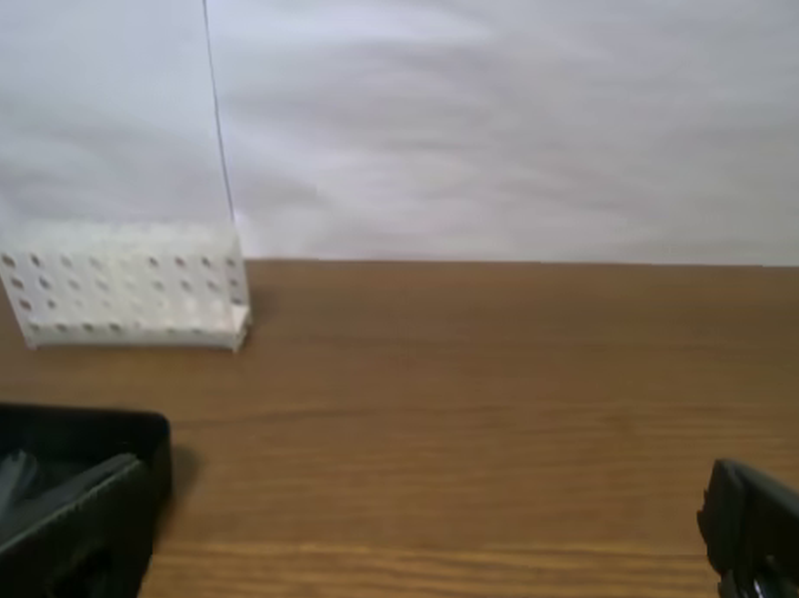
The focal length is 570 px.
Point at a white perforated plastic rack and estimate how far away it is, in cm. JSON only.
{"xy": [111, 285], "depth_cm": 44.7}
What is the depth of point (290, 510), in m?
0.330
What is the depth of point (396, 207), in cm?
61.7
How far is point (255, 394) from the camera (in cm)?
42.7
